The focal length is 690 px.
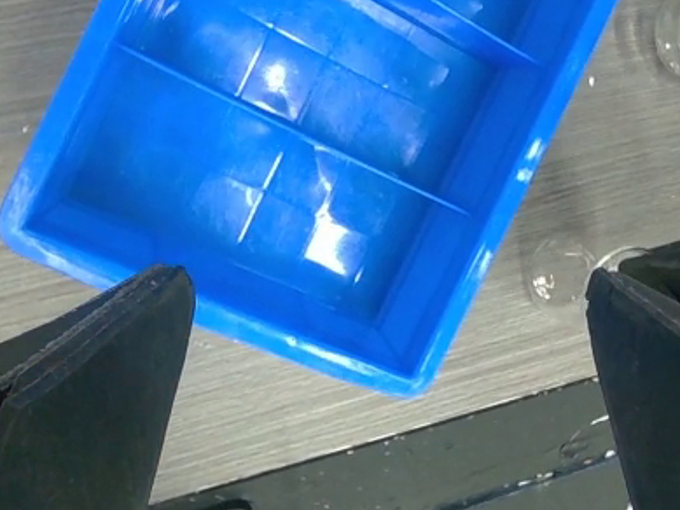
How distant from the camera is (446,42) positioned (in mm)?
371

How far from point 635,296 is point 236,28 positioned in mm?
285

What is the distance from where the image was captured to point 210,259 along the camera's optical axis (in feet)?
1.213

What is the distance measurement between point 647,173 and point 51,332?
396 mm

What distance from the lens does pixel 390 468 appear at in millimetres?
431

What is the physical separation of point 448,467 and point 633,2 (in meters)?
0.310

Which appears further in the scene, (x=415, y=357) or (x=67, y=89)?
(x=415, y=357)

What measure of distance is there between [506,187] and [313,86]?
0.398 ft

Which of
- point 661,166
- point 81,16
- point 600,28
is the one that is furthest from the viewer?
point 661,166

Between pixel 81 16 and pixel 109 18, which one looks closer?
pixel 109 18

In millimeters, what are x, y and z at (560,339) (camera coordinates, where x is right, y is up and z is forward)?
(141, -54, 433)

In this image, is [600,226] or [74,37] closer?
[74,37]

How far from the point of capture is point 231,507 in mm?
419

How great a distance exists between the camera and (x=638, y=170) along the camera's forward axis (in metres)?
0.416

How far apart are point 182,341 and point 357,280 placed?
0.252m

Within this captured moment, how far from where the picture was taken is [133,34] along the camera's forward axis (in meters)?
0.321

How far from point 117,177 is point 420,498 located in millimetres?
265

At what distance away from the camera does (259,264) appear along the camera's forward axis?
1.259ft

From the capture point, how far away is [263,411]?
40.8cm

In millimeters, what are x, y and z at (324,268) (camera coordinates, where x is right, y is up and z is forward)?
(-8, -7, 391)

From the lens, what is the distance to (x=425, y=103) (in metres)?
0.379

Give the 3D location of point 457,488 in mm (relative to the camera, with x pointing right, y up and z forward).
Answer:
(75, -147, 443)

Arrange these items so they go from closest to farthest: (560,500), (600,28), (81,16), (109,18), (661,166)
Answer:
(109,18)
(600,28)
(81,16)
(661,166)
(560,500)
